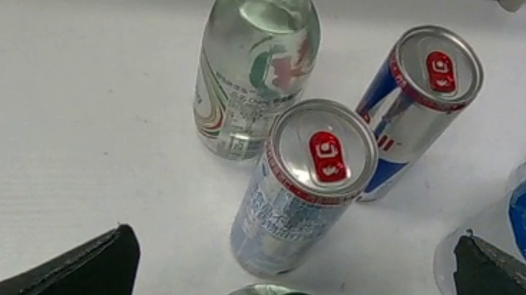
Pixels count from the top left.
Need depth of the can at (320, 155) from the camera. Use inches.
10.1 in.
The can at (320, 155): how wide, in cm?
4.6 cm.
